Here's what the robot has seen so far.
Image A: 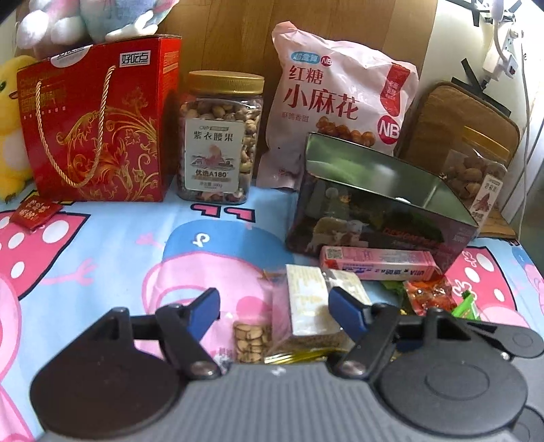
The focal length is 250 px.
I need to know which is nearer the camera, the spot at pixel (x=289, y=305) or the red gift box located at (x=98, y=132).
the spot at pixel (x=289, y=305)

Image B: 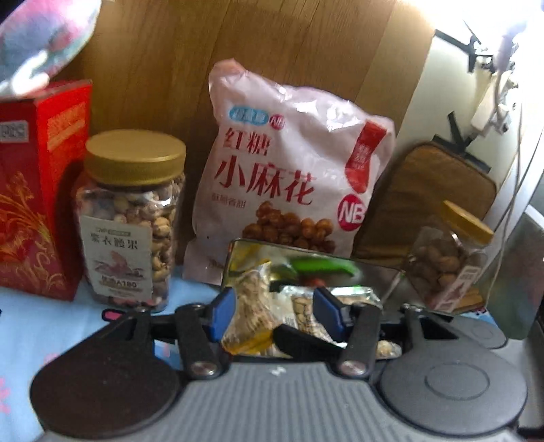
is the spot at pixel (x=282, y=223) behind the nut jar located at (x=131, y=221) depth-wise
yes

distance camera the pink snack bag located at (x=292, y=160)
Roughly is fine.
roughly 231 millimeters

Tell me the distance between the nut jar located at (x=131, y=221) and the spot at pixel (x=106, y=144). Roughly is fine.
roughly 68 millimeters

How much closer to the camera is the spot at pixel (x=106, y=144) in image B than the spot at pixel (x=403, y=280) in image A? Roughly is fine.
72 millimeters

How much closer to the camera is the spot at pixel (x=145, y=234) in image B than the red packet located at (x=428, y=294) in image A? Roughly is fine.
31 millimeters

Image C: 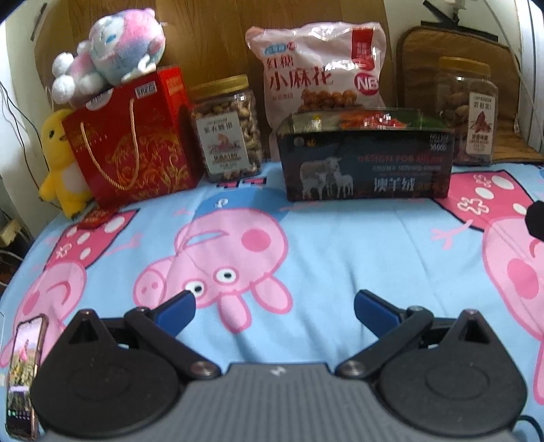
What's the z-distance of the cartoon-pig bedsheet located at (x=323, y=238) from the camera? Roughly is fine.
roughly 240 millimeters

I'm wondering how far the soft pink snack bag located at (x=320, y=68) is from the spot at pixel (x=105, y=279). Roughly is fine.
roughly 409 millimeters

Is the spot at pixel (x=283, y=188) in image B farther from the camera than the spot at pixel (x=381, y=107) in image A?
no

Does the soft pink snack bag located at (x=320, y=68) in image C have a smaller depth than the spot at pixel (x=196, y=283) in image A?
no

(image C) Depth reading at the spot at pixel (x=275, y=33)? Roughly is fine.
roughly 314 millimeters

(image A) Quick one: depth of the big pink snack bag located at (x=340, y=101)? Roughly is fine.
roughly 286 millimeters

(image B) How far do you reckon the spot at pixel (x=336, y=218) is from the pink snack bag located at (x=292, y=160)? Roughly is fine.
roughly 82 millimeters

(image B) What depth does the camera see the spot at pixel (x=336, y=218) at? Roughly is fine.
roughly 269 millimeters

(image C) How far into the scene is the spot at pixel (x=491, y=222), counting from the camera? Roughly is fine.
roughly 207 millimeters

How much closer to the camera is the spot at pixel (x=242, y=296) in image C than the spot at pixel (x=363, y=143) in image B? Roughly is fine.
74 millimeters

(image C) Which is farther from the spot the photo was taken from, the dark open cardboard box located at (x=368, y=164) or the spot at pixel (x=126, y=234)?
the spot at pixel (x=126, y=234)

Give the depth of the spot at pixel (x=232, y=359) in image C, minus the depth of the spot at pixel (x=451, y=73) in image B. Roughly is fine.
-108 millimeters

